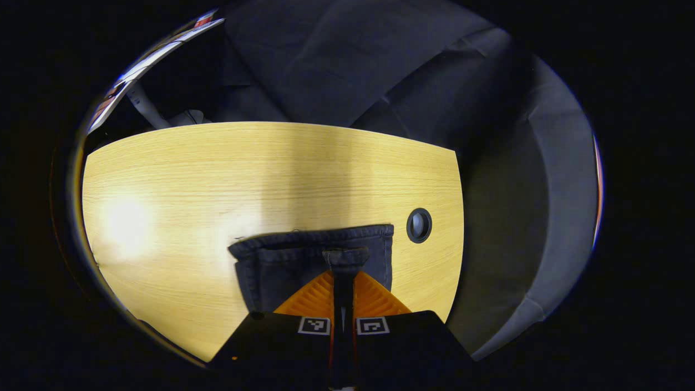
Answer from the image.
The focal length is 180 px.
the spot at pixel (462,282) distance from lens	0.305 meters.
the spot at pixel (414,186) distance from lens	0.261 meters.
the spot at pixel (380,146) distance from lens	0.241 meters.
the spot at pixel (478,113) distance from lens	0.283 meters.
